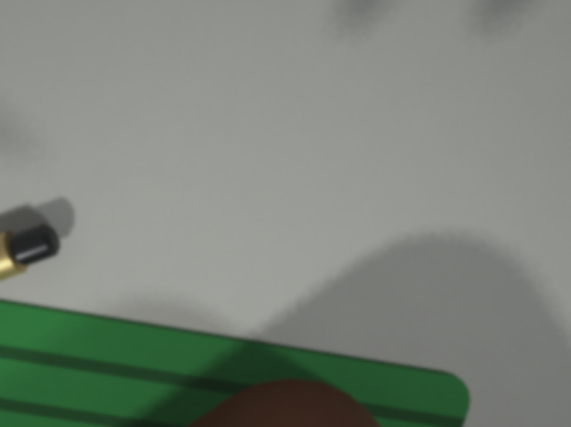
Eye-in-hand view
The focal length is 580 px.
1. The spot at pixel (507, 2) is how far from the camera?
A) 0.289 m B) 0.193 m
B
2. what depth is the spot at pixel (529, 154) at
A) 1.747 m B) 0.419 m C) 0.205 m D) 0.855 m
C
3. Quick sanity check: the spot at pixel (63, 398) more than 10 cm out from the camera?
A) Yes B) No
A
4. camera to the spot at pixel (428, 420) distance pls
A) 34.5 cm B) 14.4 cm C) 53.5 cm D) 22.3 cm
D
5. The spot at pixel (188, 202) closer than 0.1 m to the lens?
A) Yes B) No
B
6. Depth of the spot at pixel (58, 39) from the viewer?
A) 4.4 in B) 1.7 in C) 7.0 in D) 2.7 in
C
